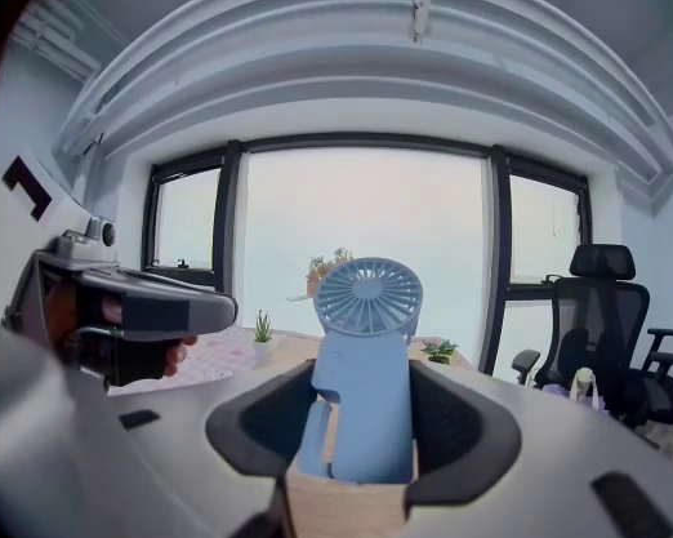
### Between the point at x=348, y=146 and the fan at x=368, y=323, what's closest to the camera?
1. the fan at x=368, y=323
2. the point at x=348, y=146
1

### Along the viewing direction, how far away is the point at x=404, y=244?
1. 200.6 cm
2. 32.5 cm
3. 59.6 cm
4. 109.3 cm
4

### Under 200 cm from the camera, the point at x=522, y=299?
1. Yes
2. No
1

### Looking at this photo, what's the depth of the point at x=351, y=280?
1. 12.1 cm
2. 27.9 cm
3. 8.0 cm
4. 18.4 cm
1

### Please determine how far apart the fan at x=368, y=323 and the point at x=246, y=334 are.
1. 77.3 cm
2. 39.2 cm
1

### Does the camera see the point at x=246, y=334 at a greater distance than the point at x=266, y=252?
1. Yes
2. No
2

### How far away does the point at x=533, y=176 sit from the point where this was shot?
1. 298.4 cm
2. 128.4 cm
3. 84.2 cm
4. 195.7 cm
3

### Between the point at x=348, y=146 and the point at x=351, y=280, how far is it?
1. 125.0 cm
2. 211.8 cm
1

